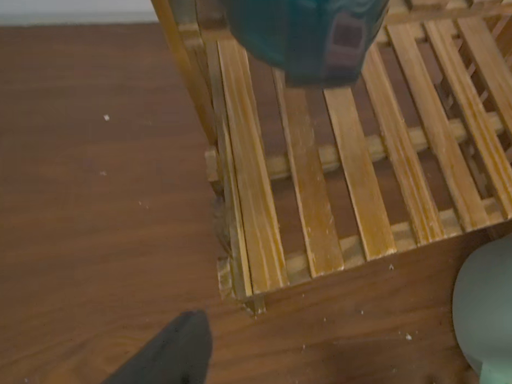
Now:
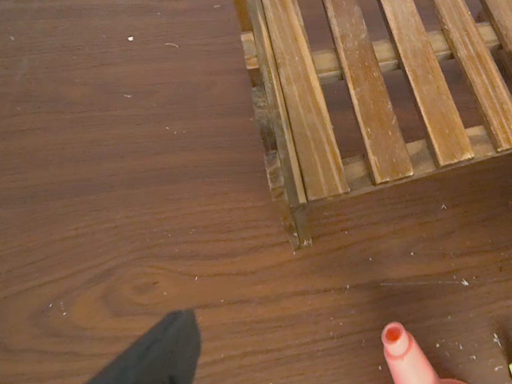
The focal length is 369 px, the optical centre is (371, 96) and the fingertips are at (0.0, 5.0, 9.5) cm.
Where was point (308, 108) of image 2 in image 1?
[259, 210]
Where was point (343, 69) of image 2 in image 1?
[292, 174]
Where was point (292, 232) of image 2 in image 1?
[251, 305]
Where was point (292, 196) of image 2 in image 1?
[240, 290]
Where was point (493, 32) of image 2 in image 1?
[423, 136]
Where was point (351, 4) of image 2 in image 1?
[303, 114]
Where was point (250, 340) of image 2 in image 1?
out of view
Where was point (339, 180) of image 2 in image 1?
[280, 275]
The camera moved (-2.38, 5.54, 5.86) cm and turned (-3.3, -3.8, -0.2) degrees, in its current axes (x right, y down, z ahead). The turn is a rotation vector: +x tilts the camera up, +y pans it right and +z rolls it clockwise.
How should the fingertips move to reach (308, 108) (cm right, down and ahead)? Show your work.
Same point in image 1: (259, 210)
Lens distortion: small, but non-square pixels can throw off triangulation
Depth by eye ~ 22.2 cm
Right of the camera = (x - centre x) * depth / focal length = (308 - 371) * 22.2 / 369 = -3.8 cm
Down from the camera = (y - centre y) * depth / focal length = (108 - 96) * 22.2 / 369 = 0.7 cm
Offset = (right, down, depth) - fingertips = (-3.8, 0.7, 22.2) - (0.0, 5.0, 9.5) = (-3.8, -4.3, 12.7) cm
Between the fingers? no
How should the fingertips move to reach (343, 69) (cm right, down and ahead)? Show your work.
Same point in image 1: (292, 174)
Lens distortion: small, but non-square pixels can throw off triangulation
Depth by eye ~ 23.8 cm
Right of the camera = (x - centre x) * depth / focal length = (343 - 371) * 23.8 / 369 = -1.8 cm
Down from the camera = (y - centre y) * depth / focal length = (69 - 96) * 23.8 / 369 = -1.7 cm
Offset = (right, down, depth) - fingertips = (-1.8, -1.7, 23.8) - (0.0, 5.0, 9.5) = (-1.8, -6.7, 14.3) cm
Between the fingers? no
